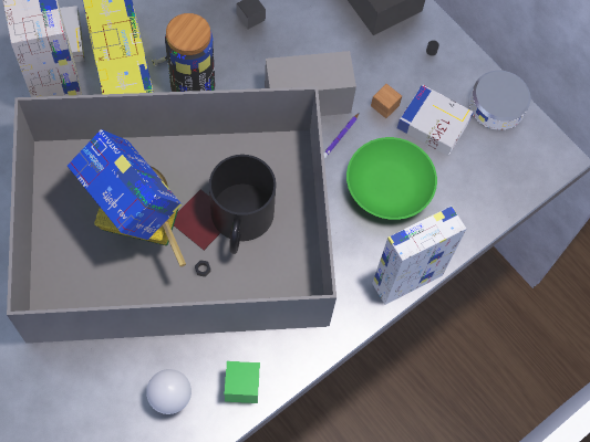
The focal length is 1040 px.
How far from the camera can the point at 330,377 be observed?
2.155 m

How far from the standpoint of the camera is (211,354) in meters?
1.374

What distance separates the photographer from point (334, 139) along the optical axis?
4.921 feet

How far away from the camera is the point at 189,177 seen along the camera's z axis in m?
1.470

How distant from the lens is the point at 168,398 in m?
1.295

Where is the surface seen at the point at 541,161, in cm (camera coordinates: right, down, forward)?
(35.8, -8.6, 150.9)

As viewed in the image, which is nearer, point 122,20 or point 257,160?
point 257,160

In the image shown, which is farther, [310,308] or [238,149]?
[238,149]

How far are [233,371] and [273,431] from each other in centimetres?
81.9

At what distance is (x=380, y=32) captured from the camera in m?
1.583

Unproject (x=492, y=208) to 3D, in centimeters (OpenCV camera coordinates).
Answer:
(27.9, -1.8, 147.6)

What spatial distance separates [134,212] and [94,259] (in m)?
0.168

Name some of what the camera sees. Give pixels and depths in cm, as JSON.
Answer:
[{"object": "block", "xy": [318, 74], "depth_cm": 146.1}, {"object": "bowl", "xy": [392, 178], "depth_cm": 148.3}, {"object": "ball", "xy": [168, 391], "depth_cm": 129.5}, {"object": "box", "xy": [434, 119], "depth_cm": 149.5}]

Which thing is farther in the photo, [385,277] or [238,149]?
[238,149]

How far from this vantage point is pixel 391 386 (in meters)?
2.154

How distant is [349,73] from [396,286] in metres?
0.317

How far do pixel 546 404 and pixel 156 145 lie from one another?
1.094 m

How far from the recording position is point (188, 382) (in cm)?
131.9
